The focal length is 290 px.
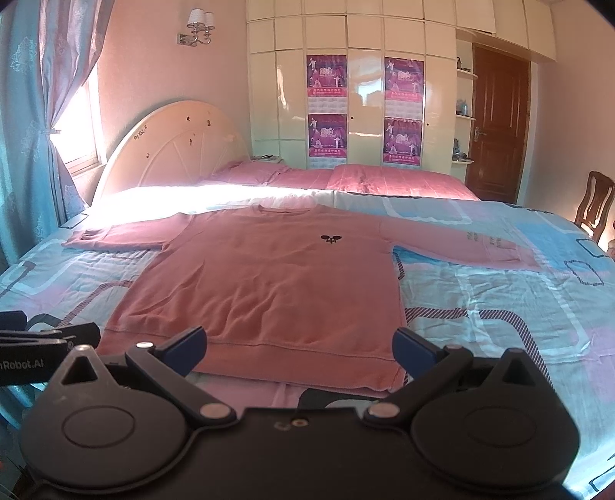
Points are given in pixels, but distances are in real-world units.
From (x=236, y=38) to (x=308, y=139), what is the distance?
126.7cm

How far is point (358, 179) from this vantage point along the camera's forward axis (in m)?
1.753

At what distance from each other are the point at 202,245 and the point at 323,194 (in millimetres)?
420

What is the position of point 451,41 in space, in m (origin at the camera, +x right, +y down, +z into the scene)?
(1.393, -2.107, 1.815)

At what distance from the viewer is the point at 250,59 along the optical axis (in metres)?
2.258

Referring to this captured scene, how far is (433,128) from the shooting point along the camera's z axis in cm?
234.6

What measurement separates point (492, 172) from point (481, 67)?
4.156 ft

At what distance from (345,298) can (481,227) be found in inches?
18.85

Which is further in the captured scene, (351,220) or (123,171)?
(123,171)

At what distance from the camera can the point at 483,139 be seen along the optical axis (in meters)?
2.581

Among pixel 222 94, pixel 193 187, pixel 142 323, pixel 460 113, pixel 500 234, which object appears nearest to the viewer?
pixel 142 323

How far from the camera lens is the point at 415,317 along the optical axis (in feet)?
1.308

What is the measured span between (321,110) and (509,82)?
228.7cm

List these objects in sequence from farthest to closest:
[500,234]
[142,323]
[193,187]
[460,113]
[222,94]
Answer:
[460,113] > [222,94] > [193,187] > [500,234] > [142,323]

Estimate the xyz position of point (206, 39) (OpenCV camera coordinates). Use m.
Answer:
(-0.681, -1.570, 1.451)

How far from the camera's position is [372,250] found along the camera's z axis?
22.27 inches

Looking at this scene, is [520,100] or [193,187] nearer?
[193,187]

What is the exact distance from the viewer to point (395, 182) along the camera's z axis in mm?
1713

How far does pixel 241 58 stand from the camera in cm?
215.6

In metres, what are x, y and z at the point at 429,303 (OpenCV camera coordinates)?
(0.201, 0.063, 0.425)

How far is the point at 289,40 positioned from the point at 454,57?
5.242 ft

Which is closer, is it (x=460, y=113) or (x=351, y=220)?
(x=351, y=220)

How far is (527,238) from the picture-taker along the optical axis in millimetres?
588
